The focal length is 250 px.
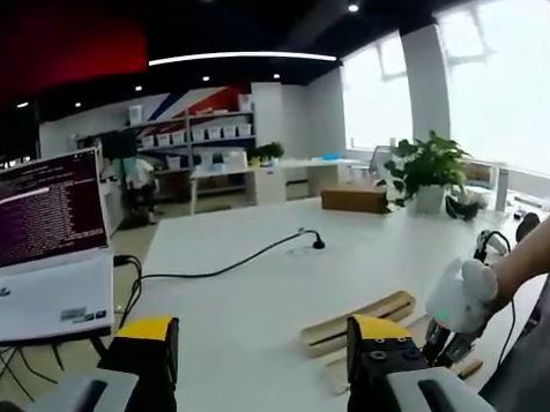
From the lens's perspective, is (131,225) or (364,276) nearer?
(364,276)

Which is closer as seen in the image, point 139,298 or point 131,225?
point 139,298

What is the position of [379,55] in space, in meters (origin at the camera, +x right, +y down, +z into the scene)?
(1.765, -2.524, 3.282)

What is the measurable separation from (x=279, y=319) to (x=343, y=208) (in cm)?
75.2

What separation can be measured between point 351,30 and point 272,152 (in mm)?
2558

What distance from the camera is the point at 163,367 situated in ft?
0.213

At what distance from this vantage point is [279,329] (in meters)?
0.406

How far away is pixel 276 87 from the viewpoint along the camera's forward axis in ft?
18.750

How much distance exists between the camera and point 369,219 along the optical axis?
0.950 m

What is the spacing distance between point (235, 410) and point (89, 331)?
231 mm

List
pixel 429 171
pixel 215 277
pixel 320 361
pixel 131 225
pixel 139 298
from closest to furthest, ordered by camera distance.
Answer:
1. pixel 320 361
2. pixel 139 298
3. pixel 215 277
4. pixel 429 171
5. pixel 131 225

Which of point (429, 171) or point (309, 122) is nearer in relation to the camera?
point (429, 171)

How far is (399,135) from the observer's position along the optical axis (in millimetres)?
3333

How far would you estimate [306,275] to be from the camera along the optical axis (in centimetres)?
58.8

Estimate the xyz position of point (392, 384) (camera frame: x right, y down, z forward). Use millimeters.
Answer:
(38, 57, 56)

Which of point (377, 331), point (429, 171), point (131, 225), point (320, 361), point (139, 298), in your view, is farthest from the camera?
point (131, 225)

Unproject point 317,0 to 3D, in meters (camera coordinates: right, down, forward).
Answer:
(0.583, -2.788, 2.413)

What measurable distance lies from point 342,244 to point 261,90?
5.765m

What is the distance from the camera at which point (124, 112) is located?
17.018 ft

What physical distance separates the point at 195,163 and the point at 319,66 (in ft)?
12.115

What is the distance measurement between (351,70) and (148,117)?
4902mm

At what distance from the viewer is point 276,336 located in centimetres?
39.0

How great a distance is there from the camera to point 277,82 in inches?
226.19
